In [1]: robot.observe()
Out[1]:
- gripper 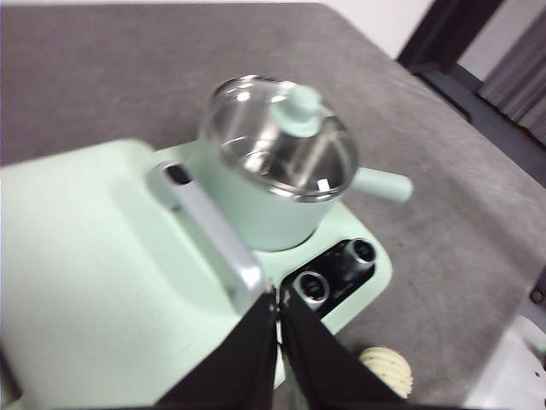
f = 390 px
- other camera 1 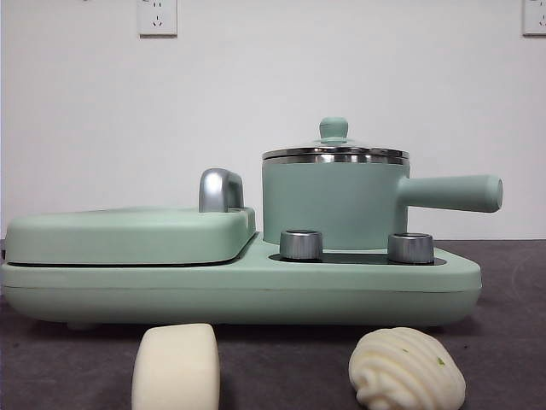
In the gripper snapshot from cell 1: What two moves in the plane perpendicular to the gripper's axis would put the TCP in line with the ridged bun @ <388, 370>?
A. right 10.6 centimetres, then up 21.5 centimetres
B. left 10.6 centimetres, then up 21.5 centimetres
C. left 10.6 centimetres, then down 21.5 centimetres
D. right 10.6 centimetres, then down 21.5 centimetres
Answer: D
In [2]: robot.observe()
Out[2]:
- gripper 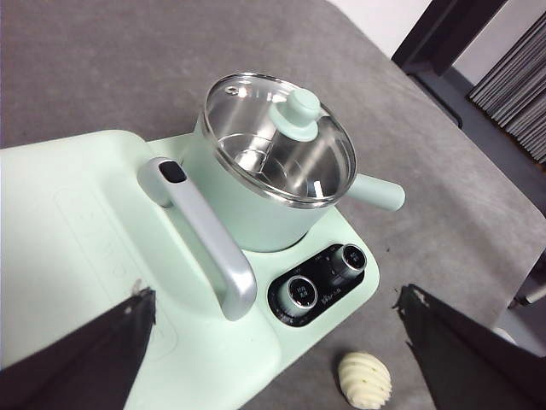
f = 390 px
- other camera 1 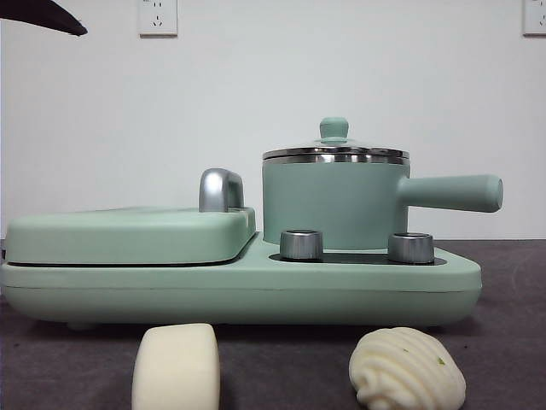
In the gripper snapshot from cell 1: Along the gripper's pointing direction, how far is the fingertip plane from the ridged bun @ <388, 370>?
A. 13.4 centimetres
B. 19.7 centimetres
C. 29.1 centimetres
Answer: B
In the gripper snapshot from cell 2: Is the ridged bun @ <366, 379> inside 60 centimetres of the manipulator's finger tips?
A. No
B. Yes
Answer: B
